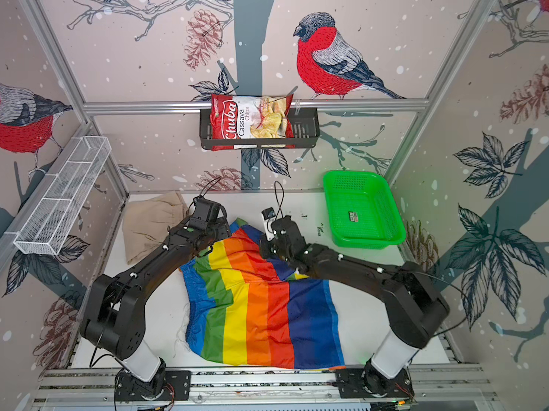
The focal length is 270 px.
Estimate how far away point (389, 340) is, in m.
0.56
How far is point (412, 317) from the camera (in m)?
0.46
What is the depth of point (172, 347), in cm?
80.8
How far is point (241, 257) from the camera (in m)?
0.97
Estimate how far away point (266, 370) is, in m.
0.78
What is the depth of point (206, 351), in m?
0.78
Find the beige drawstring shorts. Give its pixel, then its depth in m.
(153, 215), 1.113 m
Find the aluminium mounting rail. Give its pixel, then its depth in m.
(300, 385), 0.756 m
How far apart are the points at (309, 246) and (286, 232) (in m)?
0.08
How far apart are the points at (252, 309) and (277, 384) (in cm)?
21.4
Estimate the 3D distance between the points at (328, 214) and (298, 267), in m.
0.45
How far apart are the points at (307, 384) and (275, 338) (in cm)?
14.4
